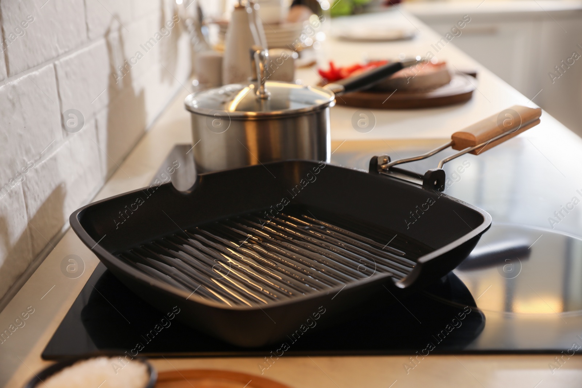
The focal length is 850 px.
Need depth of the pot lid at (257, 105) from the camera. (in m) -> 0.922 meters
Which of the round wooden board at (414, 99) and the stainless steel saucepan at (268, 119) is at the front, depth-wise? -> the stainless steel saucepan
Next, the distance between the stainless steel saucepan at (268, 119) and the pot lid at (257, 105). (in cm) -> 2.4 centimeters
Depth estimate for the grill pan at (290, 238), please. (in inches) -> 32.3 inches
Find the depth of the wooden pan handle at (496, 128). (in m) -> 0.884 meters
